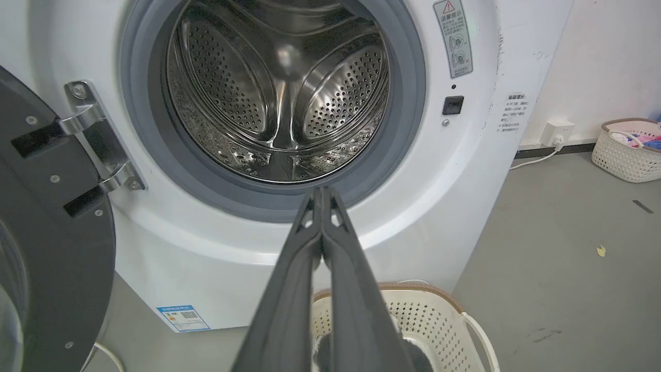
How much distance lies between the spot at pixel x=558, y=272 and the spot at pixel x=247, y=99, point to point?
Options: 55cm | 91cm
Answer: 91cm
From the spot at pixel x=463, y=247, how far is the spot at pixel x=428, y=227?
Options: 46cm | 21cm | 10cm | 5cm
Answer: 10cm
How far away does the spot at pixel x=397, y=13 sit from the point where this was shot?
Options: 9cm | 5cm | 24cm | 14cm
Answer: 24cm
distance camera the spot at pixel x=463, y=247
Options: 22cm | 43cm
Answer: 43cm
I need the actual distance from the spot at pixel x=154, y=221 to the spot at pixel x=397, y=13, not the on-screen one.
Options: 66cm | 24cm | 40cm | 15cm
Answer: 40cm
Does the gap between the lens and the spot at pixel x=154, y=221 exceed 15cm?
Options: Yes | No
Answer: Yes
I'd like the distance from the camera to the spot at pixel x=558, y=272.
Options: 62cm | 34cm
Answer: 62cm
